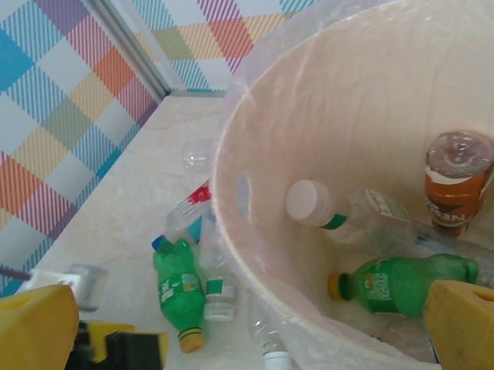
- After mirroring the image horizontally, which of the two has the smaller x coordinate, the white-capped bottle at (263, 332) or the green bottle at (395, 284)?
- the green bottle
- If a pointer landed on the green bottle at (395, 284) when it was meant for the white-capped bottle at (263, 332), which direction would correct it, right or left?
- left
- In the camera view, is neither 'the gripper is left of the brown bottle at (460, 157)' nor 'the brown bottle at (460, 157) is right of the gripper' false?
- yes
